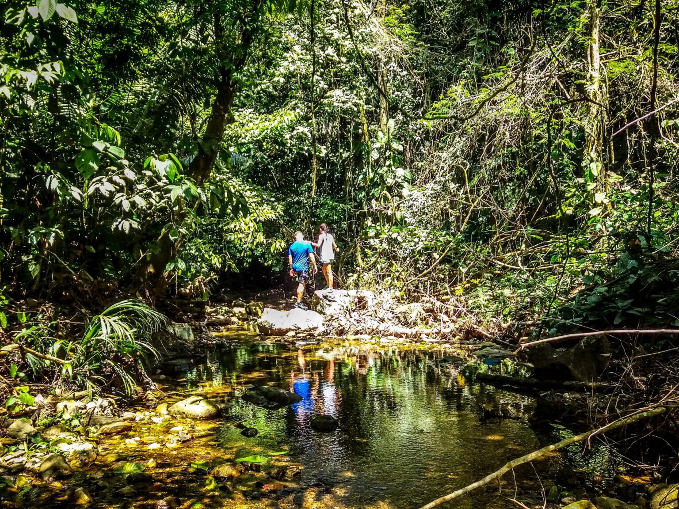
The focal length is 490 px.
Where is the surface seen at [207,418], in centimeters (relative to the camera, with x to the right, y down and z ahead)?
(-99, 123, 364)

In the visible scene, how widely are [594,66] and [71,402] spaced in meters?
6.59

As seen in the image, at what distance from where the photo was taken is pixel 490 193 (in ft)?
27.5

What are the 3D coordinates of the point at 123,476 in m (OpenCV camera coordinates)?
(-1.17, 1.21, 2.63)

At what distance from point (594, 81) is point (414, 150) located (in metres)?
4.35

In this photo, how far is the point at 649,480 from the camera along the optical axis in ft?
8.56

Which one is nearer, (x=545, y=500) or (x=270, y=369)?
(x=545, y=500)

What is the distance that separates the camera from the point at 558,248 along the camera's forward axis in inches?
218

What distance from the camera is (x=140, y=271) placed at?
18.4ft

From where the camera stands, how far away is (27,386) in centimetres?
351

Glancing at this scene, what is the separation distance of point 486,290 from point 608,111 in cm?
262

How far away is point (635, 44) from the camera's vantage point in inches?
241

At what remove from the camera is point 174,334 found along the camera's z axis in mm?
6151

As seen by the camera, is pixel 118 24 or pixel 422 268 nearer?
pixel 118 24

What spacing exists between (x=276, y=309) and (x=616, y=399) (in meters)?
7.53

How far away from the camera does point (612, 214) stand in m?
5.49

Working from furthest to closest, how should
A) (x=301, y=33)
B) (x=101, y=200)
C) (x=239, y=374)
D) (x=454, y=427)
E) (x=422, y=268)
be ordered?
(x=301, y=33) → (x=422, y=268) → (x=239, y=374) → (x=101, y=200) → (x=454, y=427)

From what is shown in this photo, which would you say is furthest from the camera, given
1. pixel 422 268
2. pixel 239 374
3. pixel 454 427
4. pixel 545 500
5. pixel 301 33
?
pixel 301 33

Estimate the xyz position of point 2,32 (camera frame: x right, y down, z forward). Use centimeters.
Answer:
(-167, -110, 236)

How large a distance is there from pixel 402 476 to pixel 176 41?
4213mm

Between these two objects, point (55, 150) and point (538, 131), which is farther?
point (538, 131)

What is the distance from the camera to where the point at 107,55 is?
4.93m

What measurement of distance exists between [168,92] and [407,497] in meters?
4.00
